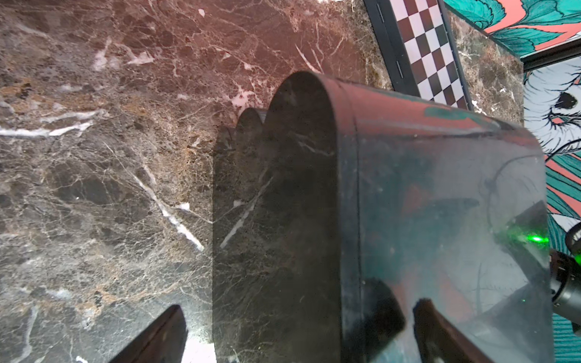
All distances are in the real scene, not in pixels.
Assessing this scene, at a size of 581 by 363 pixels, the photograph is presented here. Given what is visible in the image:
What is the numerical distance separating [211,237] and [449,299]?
0.645ft

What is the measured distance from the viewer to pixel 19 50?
0.605 ft

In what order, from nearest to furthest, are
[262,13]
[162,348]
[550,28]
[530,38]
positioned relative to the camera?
[162,348] < [262,13] < [550,28] < [530,38]

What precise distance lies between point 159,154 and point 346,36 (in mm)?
266

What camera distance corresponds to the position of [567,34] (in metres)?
0.545

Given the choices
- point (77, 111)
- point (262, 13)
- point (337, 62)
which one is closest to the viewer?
point (77, 111)

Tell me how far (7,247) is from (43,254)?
20 millimetres

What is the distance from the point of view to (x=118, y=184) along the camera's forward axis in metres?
0.211

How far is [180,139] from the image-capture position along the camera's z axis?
0.233 m

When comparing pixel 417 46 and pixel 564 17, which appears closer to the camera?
pixel 417 46

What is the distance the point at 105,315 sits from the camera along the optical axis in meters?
0.206

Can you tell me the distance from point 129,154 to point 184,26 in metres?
0.121

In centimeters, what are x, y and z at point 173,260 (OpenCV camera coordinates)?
(-10.2, 6.5, 22.9)

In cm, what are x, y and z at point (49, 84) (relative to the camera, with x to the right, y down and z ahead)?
(-17.8, -6.8, 19.2)

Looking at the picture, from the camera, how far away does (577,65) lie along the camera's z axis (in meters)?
0.570

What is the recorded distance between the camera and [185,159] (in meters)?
0.235

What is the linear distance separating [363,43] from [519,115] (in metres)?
0.509

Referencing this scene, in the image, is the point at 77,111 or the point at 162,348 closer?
the point at 162,348

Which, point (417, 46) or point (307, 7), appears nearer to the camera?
point (307, 7)

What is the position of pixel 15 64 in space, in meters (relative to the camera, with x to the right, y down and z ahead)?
(-0.194, -0.078, 0.183)

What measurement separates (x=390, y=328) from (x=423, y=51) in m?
0.369

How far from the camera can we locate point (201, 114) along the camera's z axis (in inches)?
9.53

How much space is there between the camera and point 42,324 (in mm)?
189
